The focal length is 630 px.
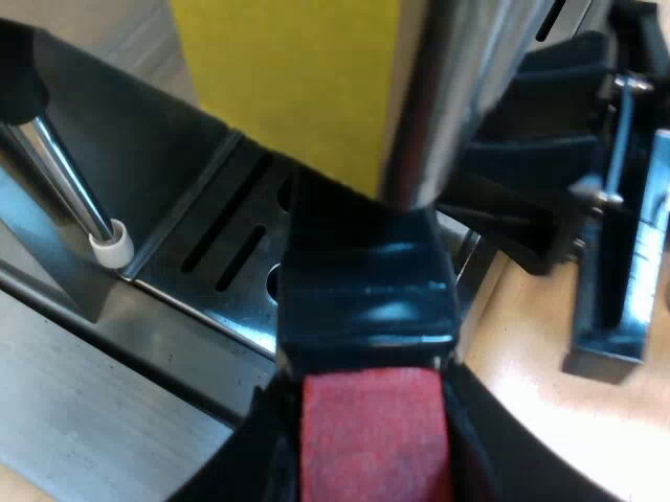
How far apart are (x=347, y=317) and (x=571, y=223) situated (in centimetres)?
12.4

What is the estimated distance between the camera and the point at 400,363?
0.089 metres

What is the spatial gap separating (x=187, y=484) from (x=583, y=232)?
0.154m

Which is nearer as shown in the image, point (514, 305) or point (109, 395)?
point (109, 395)

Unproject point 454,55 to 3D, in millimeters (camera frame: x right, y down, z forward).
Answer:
(10, -19, 58)

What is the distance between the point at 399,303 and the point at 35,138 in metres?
0.117

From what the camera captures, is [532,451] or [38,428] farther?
[38,428]

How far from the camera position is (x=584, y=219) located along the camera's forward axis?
0.188m

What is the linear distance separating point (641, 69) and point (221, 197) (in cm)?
16.5

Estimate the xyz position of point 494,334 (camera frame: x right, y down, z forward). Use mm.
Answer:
(74, 33, 311)

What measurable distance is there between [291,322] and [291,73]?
0.035 meters

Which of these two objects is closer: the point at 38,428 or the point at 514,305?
the point at 38,428

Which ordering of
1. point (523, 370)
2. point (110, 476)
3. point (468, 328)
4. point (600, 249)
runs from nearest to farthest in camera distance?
1. point (600, 249)
2. point (110, 476)
3. point (468, 328)
4. point (523, 370)

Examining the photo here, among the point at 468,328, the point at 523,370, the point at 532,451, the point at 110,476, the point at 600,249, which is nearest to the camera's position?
the point at 532,451

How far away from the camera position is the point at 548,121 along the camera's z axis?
0.221 meters

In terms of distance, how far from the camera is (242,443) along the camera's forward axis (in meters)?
0.087

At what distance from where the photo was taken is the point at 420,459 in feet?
0.278

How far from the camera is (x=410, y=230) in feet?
0.312

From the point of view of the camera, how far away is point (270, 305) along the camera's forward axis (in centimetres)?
25.1

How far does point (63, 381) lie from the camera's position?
240 mm

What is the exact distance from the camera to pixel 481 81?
62 millimetres

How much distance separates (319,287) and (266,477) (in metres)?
0.026

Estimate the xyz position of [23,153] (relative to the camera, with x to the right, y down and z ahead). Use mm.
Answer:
(-84, -30, 167)
